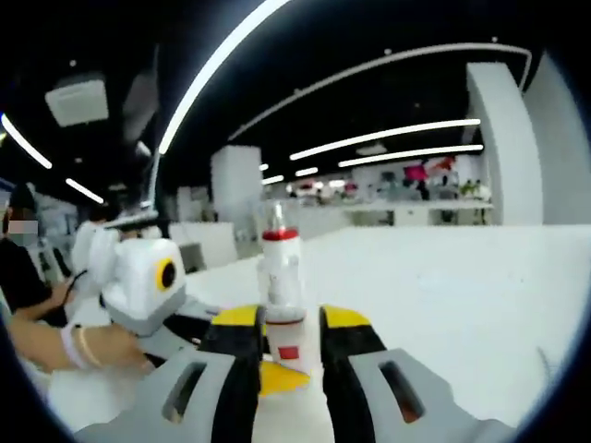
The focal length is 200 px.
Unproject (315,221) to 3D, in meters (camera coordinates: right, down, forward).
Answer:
(0.323, -0.011, 2.878)

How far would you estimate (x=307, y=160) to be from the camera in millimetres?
5383

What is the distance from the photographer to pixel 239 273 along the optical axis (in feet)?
1.557

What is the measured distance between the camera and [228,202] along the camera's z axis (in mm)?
4216

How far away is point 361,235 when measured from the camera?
2.515ft

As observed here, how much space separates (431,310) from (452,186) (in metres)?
4.171

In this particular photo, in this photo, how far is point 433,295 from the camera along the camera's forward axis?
23.2 cm

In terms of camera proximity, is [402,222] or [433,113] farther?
[433,113]

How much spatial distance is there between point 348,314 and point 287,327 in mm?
44

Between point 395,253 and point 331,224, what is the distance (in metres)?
2.243

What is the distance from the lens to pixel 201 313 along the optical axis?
15.9 cm

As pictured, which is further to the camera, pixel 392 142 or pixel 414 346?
pixel 392 142

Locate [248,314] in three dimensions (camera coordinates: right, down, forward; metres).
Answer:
(-0.023, 0.047, 0.090)

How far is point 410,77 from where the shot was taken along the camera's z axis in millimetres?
2005

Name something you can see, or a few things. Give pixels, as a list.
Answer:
- tall bottle (280,258)

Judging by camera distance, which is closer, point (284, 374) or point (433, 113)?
point (284, 374)

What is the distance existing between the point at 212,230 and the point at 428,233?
6.021 ft

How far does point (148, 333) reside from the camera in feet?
0.329
